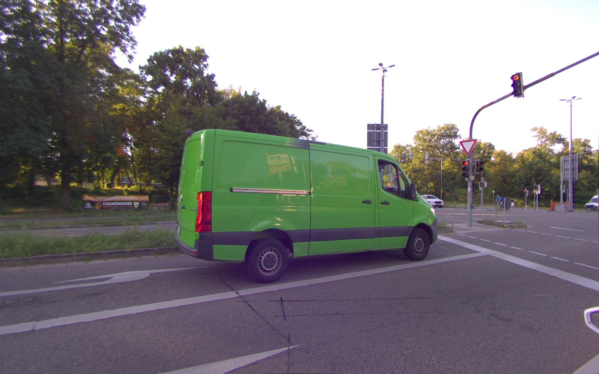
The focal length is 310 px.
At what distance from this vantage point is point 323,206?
543 cm

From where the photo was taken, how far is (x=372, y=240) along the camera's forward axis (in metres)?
6.13

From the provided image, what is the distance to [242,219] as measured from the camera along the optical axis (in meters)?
4.66

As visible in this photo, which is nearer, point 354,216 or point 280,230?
point 280,230

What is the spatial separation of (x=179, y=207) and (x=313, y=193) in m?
2.23

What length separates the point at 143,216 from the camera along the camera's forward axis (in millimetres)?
16767

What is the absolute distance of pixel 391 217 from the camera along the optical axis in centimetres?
637

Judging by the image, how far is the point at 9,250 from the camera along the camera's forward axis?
5.72 meters

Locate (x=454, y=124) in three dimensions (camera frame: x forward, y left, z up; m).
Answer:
(75.80, -37.69, 15.30)

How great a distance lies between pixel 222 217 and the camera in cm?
454

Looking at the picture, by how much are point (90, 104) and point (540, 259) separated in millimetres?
23993

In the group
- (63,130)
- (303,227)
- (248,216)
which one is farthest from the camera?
(63,130)

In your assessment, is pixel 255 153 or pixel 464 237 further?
pixel 464 237

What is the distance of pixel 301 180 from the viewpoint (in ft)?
17.3

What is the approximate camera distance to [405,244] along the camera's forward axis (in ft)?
22.4

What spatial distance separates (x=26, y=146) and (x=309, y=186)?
22.1 m

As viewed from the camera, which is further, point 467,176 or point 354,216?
point 467,176

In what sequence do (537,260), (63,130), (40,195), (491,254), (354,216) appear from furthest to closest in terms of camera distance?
(40,195) > (63,130) > (491,254) > (537,260) > (354,216)

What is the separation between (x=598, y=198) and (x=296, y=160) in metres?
60.9

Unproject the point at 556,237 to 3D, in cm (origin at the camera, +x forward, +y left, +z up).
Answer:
(1052, -871, -157)

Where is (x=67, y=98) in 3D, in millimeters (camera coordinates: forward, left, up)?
(18813, 14375, 5314)

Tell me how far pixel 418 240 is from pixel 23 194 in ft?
115

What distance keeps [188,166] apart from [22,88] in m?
15.6
